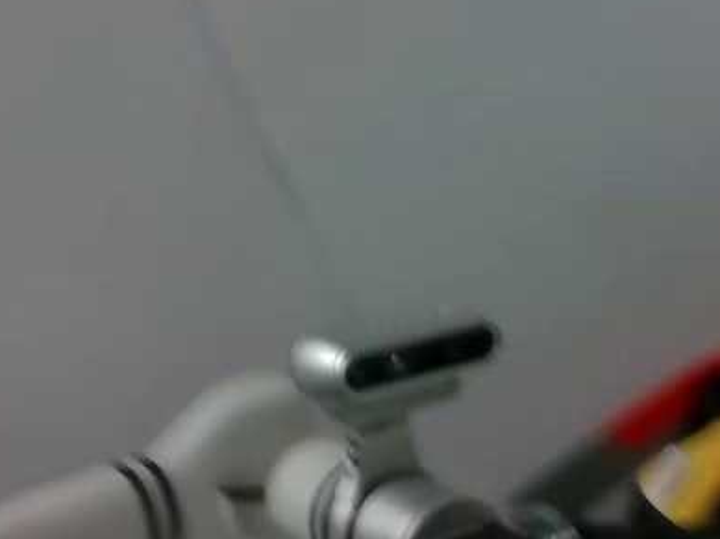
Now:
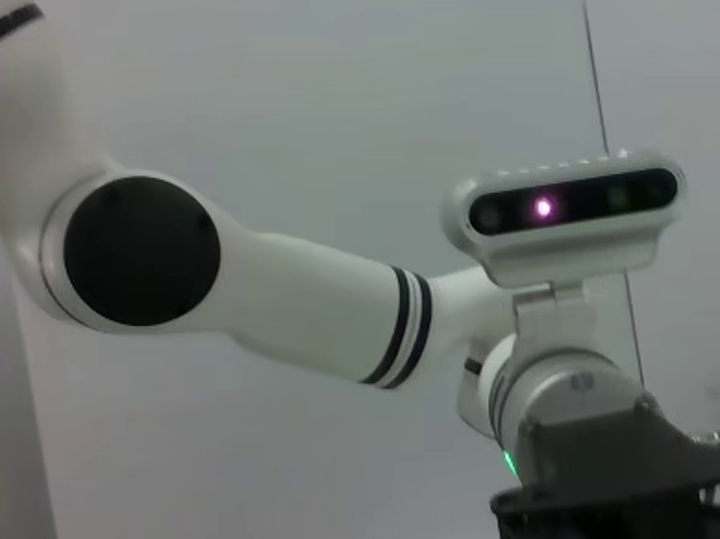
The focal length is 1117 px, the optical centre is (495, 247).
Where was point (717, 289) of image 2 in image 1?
[492, 405]
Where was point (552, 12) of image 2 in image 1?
[261, 208]
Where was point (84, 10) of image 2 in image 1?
out of view
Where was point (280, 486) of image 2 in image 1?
out of view
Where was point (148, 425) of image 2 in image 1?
out of view
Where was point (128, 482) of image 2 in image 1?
out of view
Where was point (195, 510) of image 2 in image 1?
out of view
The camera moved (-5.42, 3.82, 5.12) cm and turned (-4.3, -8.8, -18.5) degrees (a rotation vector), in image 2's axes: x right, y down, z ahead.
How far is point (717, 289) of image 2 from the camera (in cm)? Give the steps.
In image 1: (492, 405)
Lens distortion: small
Without the rotation = (492, 405) rotated by (4.3, 8.8, 18.5) degrees = (624, 341)
Disparity in x = 624 - 717 = -93 px
Pixels from centre = 624 - 495 = 129 px
Depth = (focal length · move right - pixels from centre · move ahead) / disparity = (1117 · (-5.42) - 129 · 5.12) / (-93) = (-6054.14 - 660.48) / (-93) = -6714.62 / (-93) = 72.2 cm
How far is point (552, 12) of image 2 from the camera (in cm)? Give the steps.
In image 1: (261, 208)
Lens distortion: small
Without the rotation = (261, 208) rotated by (4.3, 8.8, 18.5) degrees = (469, 82)
Disparity in x = 469 - 552 = -83 px
Pixels from centre = 469 - 495 = -26 px
Depth = (focal length · move right - pixels from centre · move ahead) / disparity = (1117 · (-5.42) - (-26) · 5.12) / (-83) = (-6054.14 - (-133.12)) / (-83) = -5921.02 / (-83) = 71.3 cm
